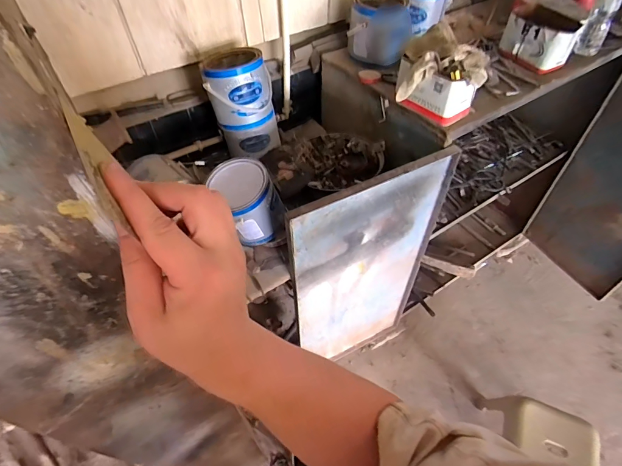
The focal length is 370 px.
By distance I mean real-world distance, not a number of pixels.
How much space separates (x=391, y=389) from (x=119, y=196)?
1.57 m

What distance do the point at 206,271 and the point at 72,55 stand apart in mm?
853

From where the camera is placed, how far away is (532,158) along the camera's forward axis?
1.58 meters

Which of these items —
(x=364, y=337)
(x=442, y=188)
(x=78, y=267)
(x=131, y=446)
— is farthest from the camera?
(x=364, y=337)

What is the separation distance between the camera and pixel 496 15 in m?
1.33

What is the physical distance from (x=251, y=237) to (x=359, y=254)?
30.6 centimetres

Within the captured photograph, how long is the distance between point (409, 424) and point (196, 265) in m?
0.25

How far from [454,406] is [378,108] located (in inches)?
48.64

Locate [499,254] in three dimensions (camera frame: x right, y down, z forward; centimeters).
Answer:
(101.6, 11.7, 198.0)

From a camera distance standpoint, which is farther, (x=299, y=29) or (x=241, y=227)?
(x=299, y=29)

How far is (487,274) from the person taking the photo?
6.244 ft

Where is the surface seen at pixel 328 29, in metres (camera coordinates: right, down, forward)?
(0.058, -0.681, 1.229)

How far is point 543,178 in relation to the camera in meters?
1.65

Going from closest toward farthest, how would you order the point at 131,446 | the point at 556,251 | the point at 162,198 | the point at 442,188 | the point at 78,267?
1. the point at 162,198
2. the point at 78,267
3. the point at 131,446
4. the point at 442,188
5. the point at 556,251

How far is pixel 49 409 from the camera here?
0.37 metres

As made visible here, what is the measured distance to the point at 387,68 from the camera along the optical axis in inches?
40.73

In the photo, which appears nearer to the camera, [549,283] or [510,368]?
[510,368]

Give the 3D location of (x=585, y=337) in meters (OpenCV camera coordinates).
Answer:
(1.275, 0.488, 1.707)

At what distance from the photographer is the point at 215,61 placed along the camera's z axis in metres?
0.97

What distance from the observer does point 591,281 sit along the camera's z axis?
1.60 metres

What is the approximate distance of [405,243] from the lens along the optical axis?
1.12 m

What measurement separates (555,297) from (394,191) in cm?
142.3

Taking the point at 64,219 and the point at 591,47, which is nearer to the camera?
the point at 64,219
